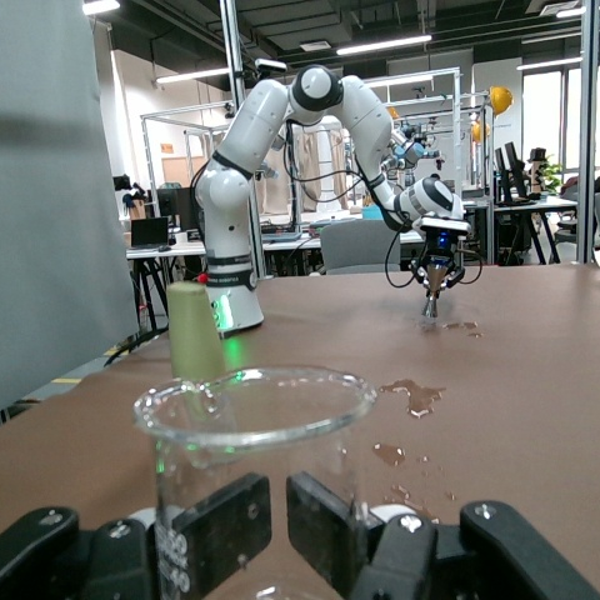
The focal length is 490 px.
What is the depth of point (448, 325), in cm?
112.3
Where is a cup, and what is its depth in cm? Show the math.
Position in the image: (263, 511)
Edge pixels: (158, 483), (358, 483)
Span in pixels = 358 - 158 = 200 px
Physical span ~ 4.1 cm
Depth = focal length * physical span / span in pixels = 490 * 4.1 / 200 = 10.0 cm
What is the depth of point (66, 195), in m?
1.764
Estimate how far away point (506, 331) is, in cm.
104.7
